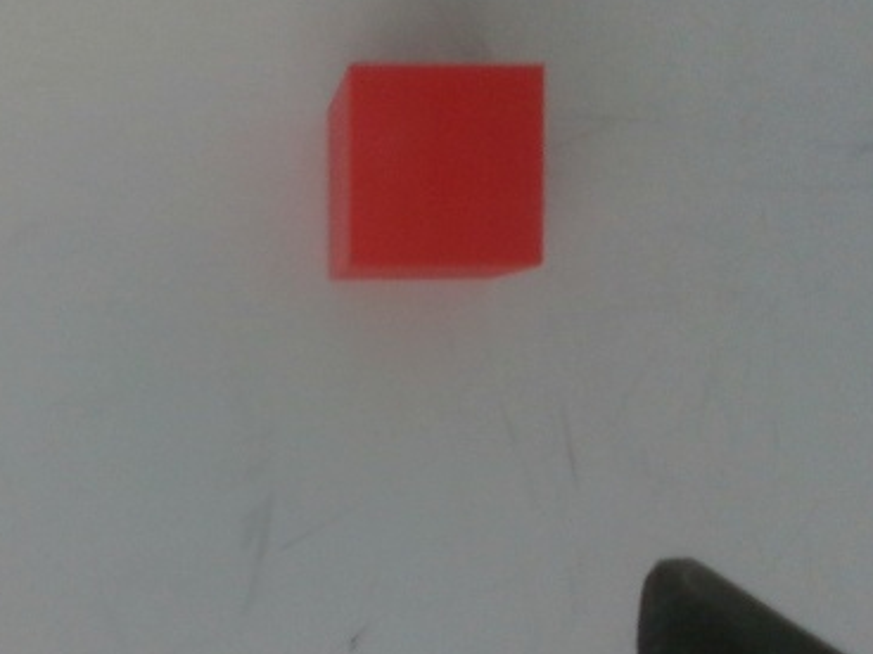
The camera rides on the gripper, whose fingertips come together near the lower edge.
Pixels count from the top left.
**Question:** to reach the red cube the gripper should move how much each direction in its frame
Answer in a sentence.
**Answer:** It needs 0.032 m right, 0.032 m up and 0.161 m forward.

